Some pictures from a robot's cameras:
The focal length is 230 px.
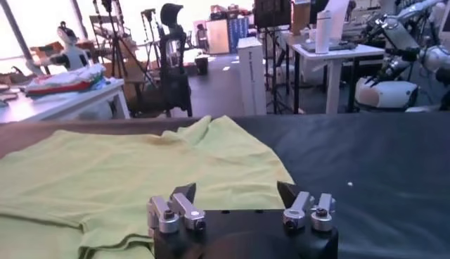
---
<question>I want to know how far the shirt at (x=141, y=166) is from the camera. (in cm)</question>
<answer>Approx. 40 cm.</answer>
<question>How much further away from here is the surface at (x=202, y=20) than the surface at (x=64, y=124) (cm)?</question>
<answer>Approx. 649 cm.</answer>
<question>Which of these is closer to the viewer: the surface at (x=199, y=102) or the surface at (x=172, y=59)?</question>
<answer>The surface at (x=172, y=59).</answer>
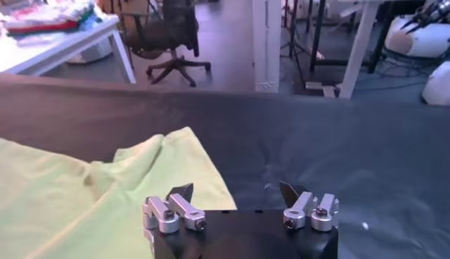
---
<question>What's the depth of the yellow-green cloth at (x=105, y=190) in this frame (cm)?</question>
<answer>Approx. 30 cm.</answer>
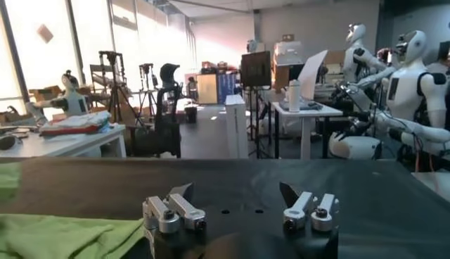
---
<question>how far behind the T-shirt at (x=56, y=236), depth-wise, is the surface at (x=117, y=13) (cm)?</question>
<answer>Approx. 531 cm.</answer>
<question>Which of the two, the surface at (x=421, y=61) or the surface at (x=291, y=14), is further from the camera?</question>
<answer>The surface at (x=291, y=14).</answer>
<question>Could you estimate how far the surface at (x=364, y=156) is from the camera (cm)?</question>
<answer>Approx. 256 cm.</answer>
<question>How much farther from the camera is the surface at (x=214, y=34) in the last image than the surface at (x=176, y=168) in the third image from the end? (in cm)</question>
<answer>678 cm.</answer>
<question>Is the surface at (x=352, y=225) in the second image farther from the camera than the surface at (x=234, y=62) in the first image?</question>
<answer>No.</answer>
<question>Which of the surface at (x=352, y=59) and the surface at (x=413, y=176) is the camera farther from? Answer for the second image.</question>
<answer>The surface at (x=352, y=59).</answer>
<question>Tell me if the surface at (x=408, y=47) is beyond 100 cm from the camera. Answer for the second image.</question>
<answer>Yes.</answer>
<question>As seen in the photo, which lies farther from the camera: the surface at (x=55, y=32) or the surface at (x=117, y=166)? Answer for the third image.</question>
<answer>The surface at (x=55, y=32).</answer>
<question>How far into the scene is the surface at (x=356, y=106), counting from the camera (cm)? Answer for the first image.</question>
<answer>Approx. 247 cm.</answer>
